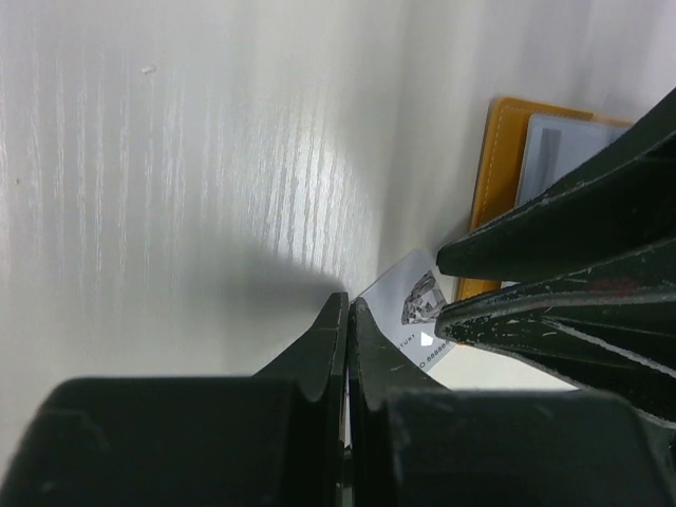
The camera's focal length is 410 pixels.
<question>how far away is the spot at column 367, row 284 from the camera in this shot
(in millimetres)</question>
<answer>~155 mm.</answer>
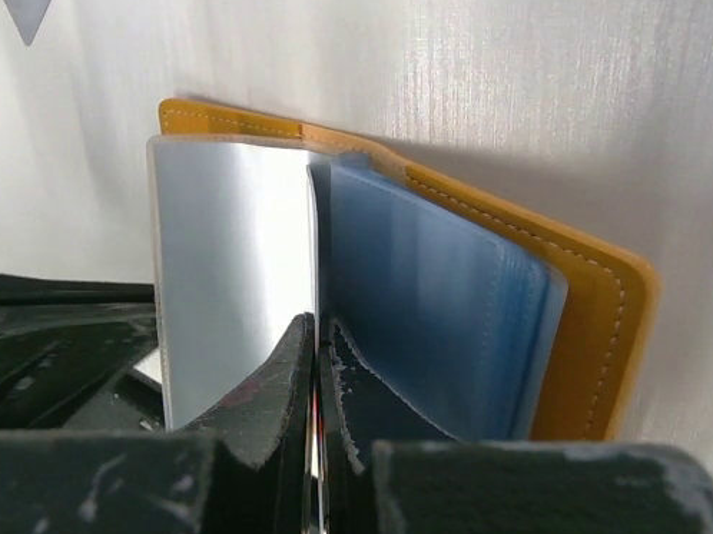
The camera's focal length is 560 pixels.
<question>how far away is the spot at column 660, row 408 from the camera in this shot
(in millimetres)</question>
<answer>~118 mm.</answer>
